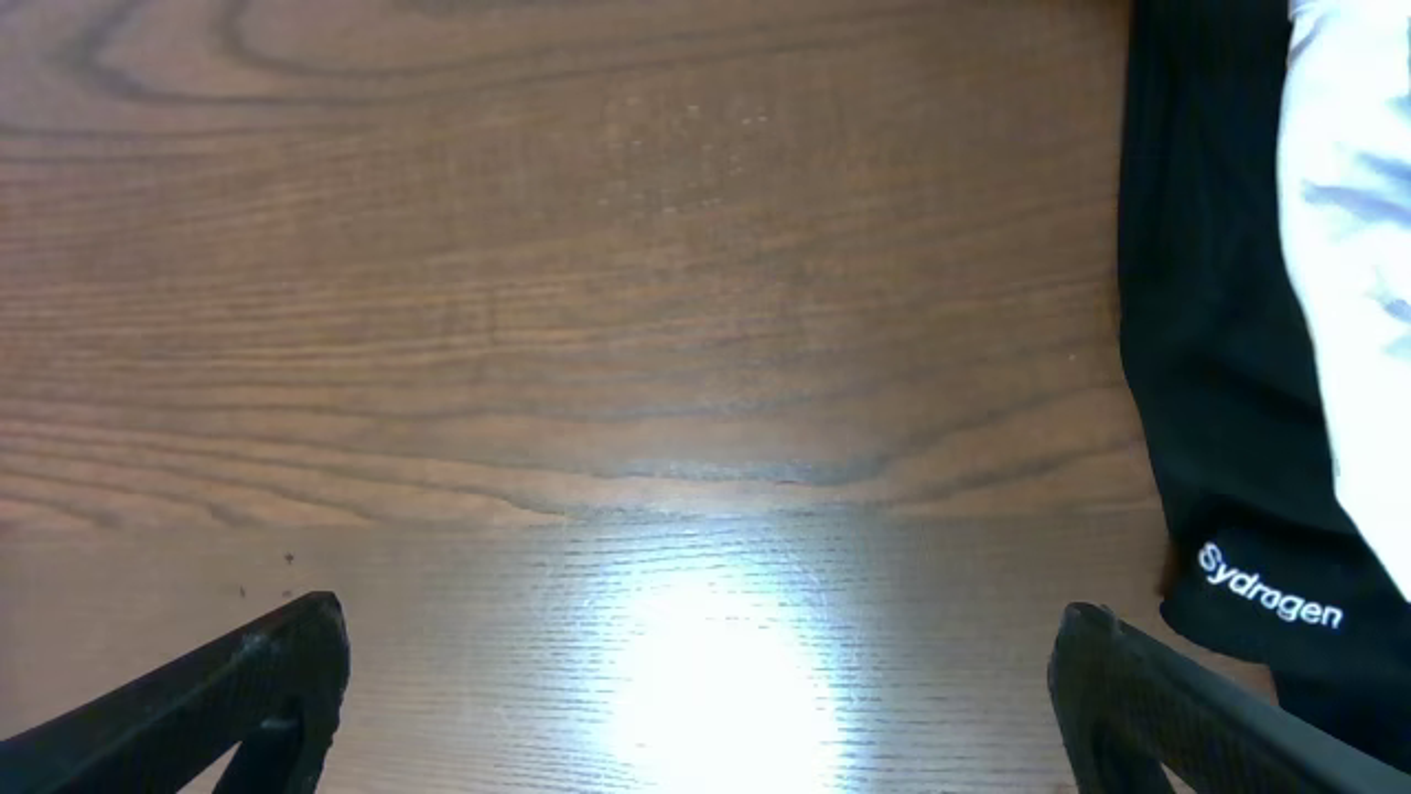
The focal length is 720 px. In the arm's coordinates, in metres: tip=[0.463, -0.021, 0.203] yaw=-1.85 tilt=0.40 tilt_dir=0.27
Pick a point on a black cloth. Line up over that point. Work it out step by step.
Black cloth: at (1286, 598)
Going straight down, the gripper lands at: (811, 434)
Offset right in the image: about 0.166 m
Offset up in the image: about -0.047 m
Image right, in the arm's axes = (cos(yaw), sin(yaw)) = (cos(-1.85), sin(-1.85)) = (-0.276, -0.961)
Image up, in the arm's axes = (-sin(yaw), cos(yaw)) = (0.961, -0.276)
Move = offset right * image right + offset up * image up = 0.166 * (-0.276, -0.961) + (-0.047) * (0.961, -0.276) = (-0.091, -0.147) m
Target = tip + move = (0.463, -0.021) + (-0.091, -0.147) = (0.372, -0.168) m
Length of the move = sqrt((-0.091)^2 + (-0.147)^2) = 0.173 m
Lined up to begin with (within 0.02 m)? 0.173 >= 0.02, so no
